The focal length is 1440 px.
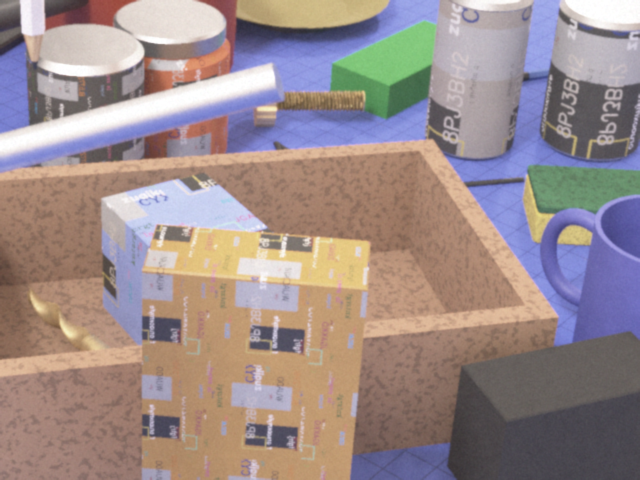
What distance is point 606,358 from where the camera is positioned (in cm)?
72.8

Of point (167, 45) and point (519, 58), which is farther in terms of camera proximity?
point (519, 58)

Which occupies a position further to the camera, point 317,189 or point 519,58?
point 519,58

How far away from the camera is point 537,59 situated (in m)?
1.21

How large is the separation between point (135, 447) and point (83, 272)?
0.615 feet

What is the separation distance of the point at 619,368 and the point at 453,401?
8.9cm

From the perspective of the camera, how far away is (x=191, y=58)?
953 mm

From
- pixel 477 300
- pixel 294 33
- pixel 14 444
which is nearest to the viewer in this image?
pixel 14 444

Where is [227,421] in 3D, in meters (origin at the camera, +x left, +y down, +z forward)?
(0.040, 0.078, 0.617)

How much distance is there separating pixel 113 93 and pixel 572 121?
0.34 meters

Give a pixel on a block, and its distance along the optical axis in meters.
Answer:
(389,70), 1.100 meters

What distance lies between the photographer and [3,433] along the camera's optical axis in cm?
68.7

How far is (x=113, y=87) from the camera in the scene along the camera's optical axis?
2.925 feet

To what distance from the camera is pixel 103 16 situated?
105.4 centimetres

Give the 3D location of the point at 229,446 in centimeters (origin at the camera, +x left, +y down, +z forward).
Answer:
(3.9, 8.9, 62.4)

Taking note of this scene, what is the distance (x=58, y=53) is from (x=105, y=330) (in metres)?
0.18

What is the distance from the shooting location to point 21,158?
0.41 m

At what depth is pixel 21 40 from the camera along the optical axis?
116.6cm
